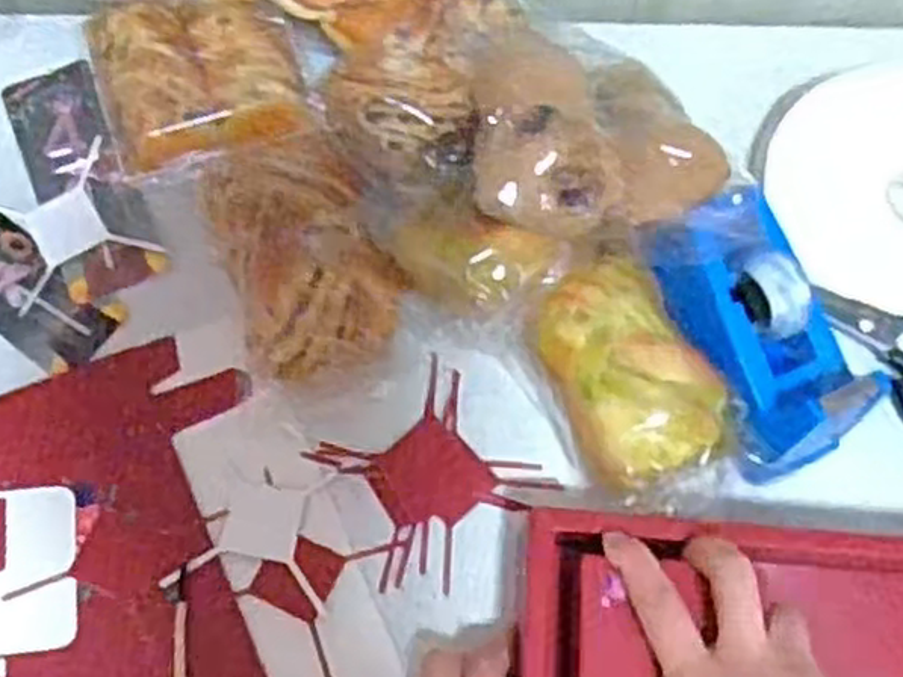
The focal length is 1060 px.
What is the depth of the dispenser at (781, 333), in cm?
53.0
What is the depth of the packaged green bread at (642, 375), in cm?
55.2
